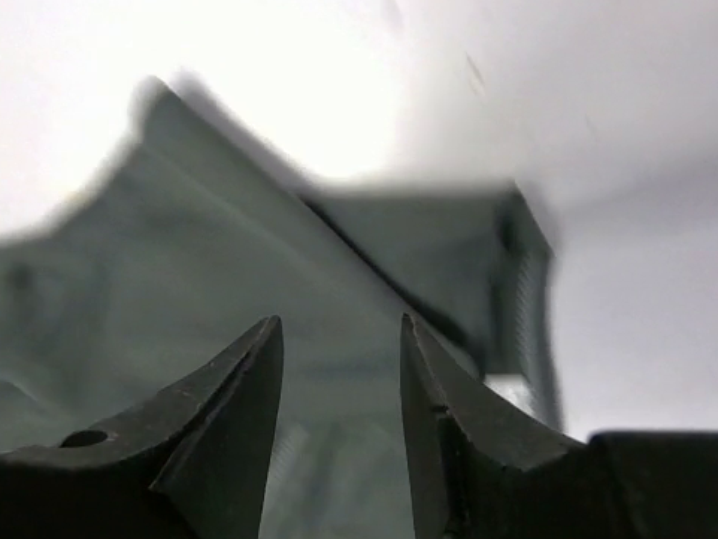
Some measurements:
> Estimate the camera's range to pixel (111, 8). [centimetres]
Roughly 22 centimetres.
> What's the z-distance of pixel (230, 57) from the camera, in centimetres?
I'd estimate 21 centimetres.
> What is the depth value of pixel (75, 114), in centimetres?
Depth: 23 centimetres.
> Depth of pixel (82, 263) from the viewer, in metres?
The depth is 0.25 metres.
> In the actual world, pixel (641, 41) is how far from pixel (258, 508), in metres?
About 0.18 metres apart.
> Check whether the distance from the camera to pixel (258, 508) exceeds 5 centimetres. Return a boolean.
true
